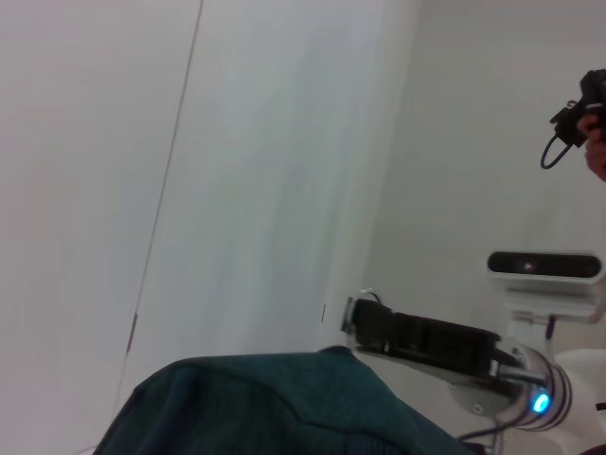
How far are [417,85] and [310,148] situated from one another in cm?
71.4

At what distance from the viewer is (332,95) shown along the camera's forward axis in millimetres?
1080

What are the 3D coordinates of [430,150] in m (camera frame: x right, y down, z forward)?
(0.368, -0.221, 1.597)

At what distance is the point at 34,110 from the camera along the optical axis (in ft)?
1.51

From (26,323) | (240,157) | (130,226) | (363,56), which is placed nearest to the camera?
(26,323)

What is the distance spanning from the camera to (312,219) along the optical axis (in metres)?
1.12

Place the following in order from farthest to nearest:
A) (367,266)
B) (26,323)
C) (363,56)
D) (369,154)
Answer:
(367,266) > (369,154) > (363,56) > (26,323)

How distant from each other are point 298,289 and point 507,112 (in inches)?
32.16

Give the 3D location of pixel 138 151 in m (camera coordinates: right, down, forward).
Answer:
(-0.160, -0.080, 0.587)

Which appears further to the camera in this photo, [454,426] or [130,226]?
[454,426]

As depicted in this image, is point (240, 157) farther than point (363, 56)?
No

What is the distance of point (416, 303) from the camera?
1.58m

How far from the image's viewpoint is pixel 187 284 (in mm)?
728

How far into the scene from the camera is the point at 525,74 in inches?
60.38

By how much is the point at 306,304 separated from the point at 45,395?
0.69 m

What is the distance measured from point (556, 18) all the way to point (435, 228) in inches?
24.78

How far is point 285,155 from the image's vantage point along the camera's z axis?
932 mm

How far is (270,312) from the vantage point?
3.304ft

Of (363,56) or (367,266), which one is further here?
(367,266)

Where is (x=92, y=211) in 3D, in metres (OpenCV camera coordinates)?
(-0.191, -0.017, 0.542)

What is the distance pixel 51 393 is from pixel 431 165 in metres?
1.25

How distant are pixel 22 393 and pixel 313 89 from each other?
0.67 metres

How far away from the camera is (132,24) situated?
1.784ft
